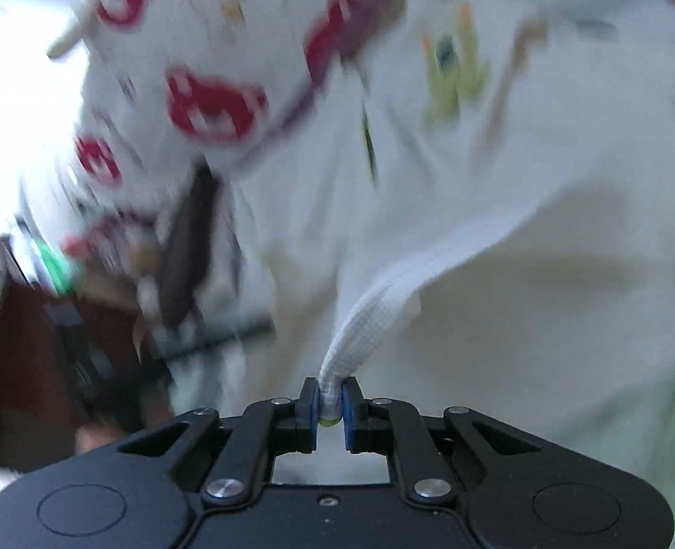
Question: What depth would a depth sensor at the camera report for the point at (x=274, y=188)? Answer in metres.
Answer: 0.577 metres

Question: Give an estimate of the distance between the point at (x=142, y=253) and the point at (x=321, y=394). Answer in metres.
Answer: 1.067 metres

Question: What's the distance from my viewpoint to the point at (x=396, y=450)? Answer in metres.
Answer: 0.068 metres

